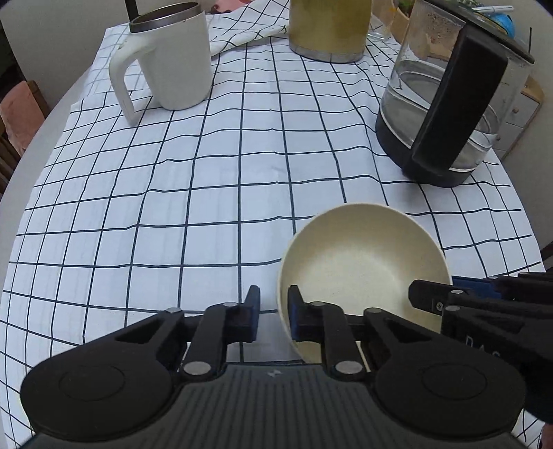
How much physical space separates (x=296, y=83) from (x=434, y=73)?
0.677 ft

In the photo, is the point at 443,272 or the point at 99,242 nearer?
the point at 443,272

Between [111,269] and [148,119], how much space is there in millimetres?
203

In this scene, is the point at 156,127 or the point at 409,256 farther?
the point at 156,127

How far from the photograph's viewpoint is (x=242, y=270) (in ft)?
0.641

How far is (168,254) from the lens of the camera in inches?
7.92

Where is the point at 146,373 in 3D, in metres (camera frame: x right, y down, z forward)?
(-0.032, 0.037, 0.053)

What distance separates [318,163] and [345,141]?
0.047 meters

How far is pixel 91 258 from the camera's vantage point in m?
0.199

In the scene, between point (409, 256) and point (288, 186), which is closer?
point (409, 256)

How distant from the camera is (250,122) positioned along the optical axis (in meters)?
0.274

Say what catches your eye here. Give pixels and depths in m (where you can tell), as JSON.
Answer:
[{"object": "checked tablecloth", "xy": [207, 193], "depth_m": 0.229}, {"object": "cream bowl", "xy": [362, 273], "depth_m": 0.185}, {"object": "glass kettle", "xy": [445, 104]}, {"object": "white mug", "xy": [169, 59], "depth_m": 0.225}]

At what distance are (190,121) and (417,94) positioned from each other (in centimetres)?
24.9

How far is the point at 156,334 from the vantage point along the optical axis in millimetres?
74

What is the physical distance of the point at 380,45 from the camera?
16.16 inches

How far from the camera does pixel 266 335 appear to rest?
0.172m

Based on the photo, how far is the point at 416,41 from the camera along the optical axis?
15.2 cm

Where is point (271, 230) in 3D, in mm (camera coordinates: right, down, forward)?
(-1, 0, 211)
